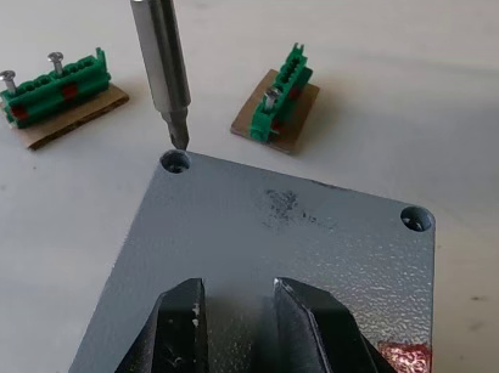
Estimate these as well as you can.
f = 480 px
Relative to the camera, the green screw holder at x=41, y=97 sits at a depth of 0.196 meters.
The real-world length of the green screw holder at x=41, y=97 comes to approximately 0.047 meters.
